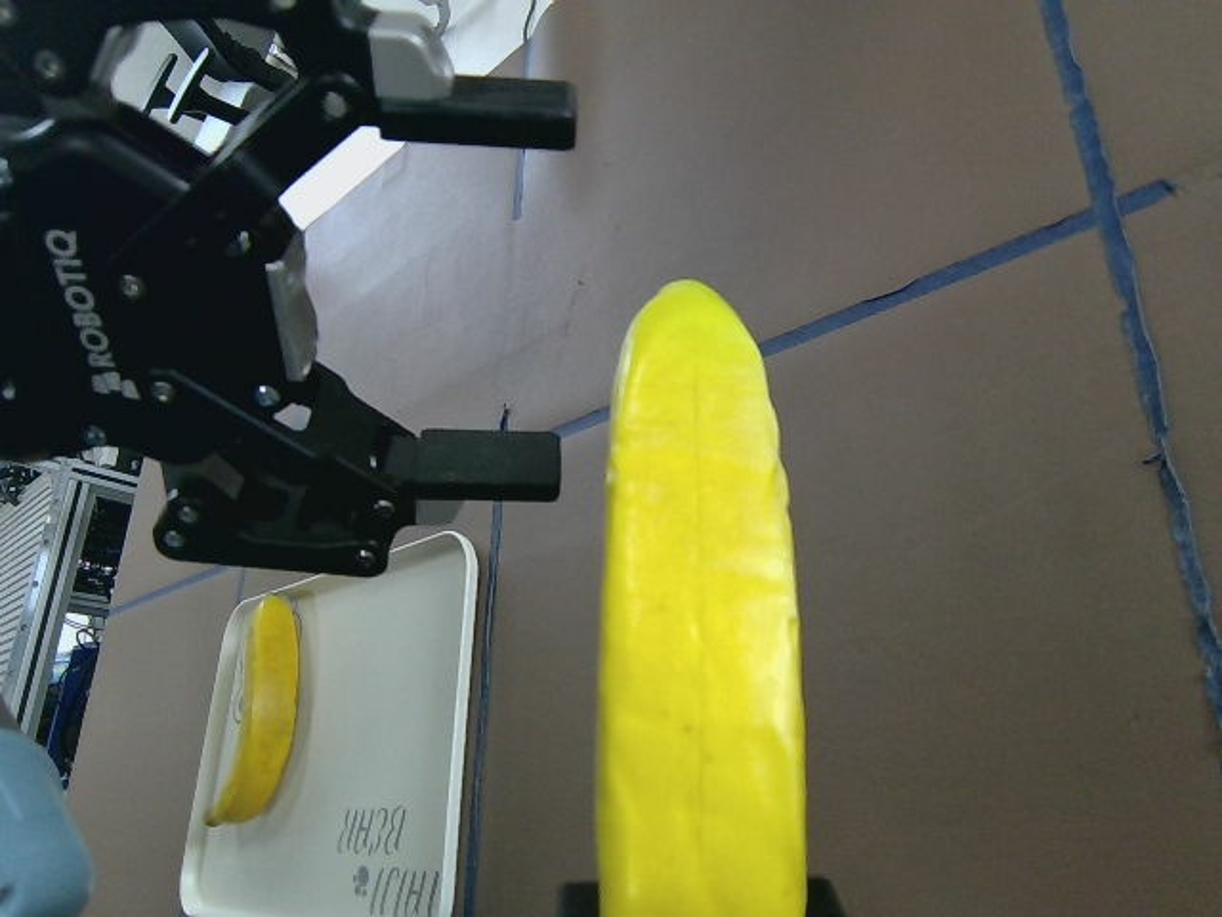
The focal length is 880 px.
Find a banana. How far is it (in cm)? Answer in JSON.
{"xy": [270, 654], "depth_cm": 73.3}
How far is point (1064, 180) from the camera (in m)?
0.387
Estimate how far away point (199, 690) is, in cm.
87.0
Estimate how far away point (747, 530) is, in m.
0.122
